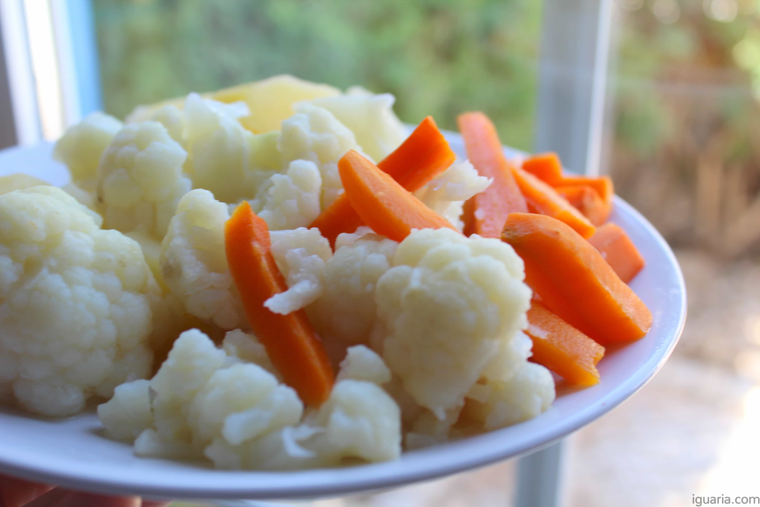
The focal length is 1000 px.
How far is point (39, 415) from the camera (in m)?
0.29
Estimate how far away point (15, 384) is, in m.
0.29
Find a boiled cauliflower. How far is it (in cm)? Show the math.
Pixel: (251, 413)
Opposite edges: (102, 404), (399, 423)
Size in the image = sqrt((399 - 102)^2 + (423 - 404)^2) = 298 px
Physical size: about 7.9 cm
Distance = focal length * physical size / size in the image = 1000 * 7.9 / 298 = 26.5 cm
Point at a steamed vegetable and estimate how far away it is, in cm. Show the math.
Pixel: (268, 325)
Opposite edges: (232, 217), (318, 403)
Size in the image = sqrt((318 - 232)^2 + (403 - 217)^2) = 205 px
Physical size: about 5.9 cm
Distance = focal length * physical size / size in the image = 1000 * 5.9 / 205 = 28.8 cm
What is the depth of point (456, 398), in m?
0.27
